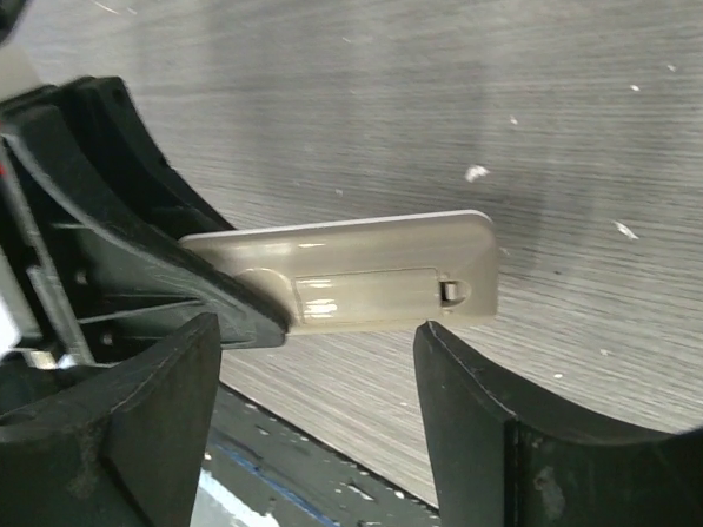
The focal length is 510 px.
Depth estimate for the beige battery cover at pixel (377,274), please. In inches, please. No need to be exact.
I'd say 8 inches.
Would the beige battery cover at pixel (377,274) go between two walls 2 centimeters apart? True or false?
False
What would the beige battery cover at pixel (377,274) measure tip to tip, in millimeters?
I'd say 97 millimeters.
